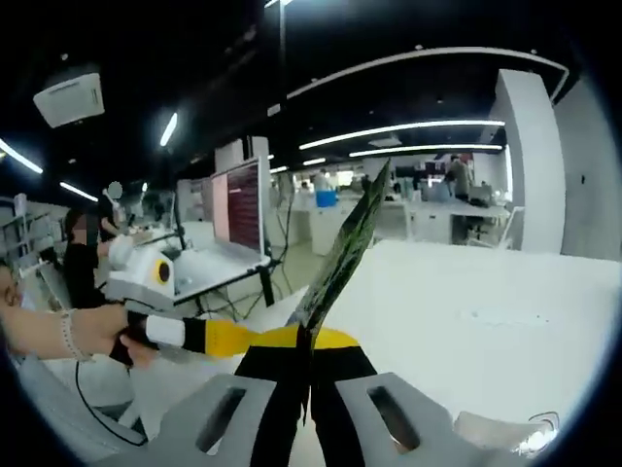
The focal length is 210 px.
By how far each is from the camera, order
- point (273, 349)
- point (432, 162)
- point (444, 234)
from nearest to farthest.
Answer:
1. point (273, 349)
2. point (444, 234)
3. point (432, 162)

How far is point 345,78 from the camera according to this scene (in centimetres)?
250.3

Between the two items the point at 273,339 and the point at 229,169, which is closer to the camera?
the point at 273,339

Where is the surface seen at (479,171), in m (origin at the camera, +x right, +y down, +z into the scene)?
(4.417, -1.624, 3.717)

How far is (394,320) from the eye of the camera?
0.400 meters

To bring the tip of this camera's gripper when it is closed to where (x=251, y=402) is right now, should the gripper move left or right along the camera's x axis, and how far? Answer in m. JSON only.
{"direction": "left", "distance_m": 0.028}

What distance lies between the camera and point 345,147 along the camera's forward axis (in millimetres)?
5182

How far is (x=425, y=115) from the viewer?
322.9 cm

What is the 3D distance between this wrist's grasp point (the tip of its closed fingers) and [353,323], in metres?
0.335

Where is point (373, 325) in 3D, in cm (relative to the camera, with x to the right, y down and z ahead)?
(14.4, 19.5, 39.9)

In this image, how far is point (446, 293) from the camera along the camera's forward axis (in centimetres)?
45.4

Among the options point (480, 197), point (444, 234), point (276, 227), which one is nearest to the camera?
point (444, 234)

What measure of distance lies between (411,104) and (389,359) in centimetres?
421.9

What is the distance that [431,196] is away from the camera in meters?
3.227

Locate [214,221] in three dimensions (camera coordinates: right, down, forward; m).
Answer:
(-0.337, -0.050, 0.694)

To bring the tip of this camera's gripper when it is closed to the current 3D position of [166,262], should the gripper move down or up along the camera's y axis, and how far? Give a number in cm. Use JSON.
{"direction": "up", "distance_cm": 2.5}

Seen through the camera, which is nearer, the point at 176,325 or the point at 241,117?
the point at 176,325

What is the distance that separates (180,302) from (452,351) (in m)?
0.524

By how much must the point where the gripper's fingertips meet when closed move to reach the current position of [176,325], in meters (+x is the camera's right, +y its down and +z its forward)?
(-0.116, 0.017, 0.001)

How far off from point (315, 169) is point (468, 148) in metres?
4.315

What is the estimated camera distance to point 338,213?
260.1 cm

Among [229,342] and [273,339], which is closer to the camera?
[273,339]

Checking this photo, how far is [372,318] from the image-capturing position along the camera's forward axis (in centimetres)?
42.4

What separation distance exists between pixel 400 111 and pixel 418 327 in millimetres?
4297

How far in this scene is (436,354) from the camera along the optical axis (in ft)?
0.884

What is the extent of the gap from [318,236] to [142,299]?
287.0 cm

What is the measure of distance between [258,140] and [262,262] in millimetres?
4687
